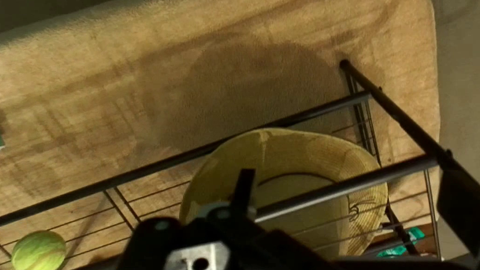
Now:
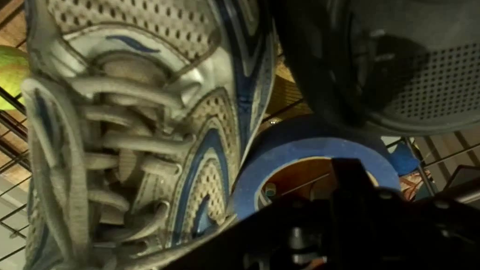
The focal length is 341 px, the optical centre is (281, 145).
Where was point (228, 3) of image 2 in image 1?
out of view
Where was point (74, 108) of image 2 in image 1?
out of view
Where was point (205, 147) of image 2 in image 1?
out of view
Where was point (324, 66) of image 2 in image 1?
out of view
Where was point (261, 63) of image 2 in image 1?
out of view
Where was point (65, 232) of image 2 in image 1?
out of view
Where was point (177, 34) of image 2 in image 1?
out of view
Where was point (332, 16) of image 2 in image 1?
out of view
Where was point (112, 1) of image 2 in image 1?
out of view
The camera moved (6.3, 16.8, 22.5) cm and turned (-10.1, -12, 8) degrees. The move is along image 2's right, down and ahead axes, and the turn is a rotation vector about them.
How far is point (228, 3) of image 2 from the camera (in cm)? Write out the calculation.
Same point in image 1: out of view, so can't triangulate
Depth by eye ≈ 12.5 cm
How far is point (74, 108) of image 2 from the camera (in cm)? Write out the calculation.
Same point in image 1: out of view, so can't triangulate
Depth by eye ≈ 12.5 cm
